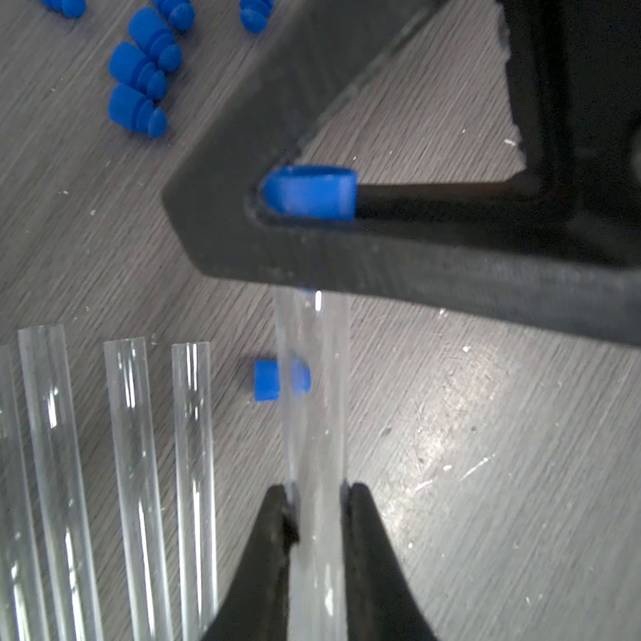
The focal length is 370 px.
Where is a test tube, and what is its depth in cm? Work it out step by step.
Location: (41, 341)
Endpoints: (38, 487), (82, 481)
Apparent size = sqrt((82 - 38)^2 + (487 - 481)^2) = 44 px
Physical size ≈ 1.8 cm
Depth = focal length * physical size / apparent size = 370 * 1.8 / 44 = 15.1 cm
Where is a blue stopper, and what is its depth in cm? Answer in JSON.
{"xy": [152, 36], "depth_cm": 15.8}
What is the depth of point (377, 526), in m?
0.07
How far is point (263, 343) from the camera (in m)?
0.17
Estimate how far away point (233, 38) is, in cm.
17.2
